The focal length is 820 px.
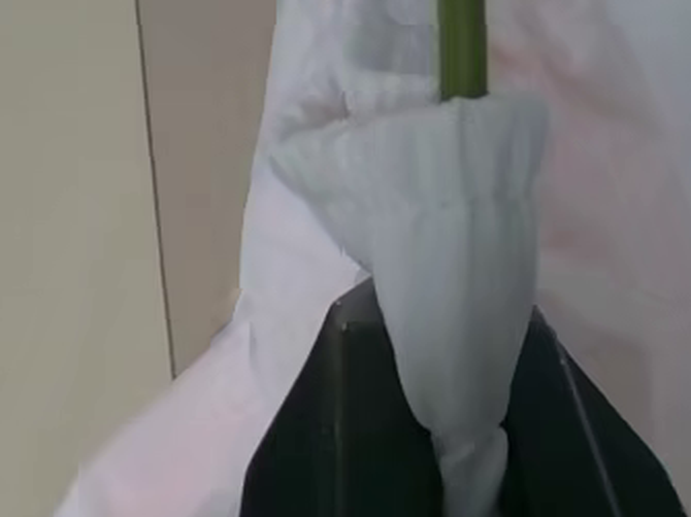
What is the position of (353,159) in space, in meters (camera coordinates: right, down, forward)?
(0.001, -0.008, 0.064)

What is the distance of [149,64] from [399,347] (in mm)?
257

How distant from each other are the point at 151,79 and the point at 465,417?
25.8 centimetres

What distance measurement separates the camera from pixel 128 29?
0.307m

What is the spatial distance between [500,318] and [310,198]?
0.021 m

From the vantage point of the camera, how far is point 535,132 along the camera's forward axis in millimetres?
60

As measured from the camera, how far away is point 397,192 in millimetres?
61

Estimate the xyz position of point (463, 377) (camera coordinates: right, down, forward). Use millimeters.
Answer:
(9, 9, 62)

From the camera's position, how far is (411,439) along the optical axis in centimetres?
6.1

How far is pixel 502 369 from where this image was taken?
63mm

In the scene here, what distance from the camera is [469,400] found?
6.2cm

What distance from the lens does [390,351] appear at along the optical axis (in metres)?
0.068

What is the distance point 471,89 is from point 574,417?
0.090ft

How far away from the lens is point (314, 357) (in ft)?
0.234

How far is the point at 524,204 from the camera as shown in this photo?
0.061 metres

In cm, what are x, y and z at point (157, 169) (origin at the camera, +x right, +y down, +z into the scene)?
(-6.5, -3.1, 28.3)
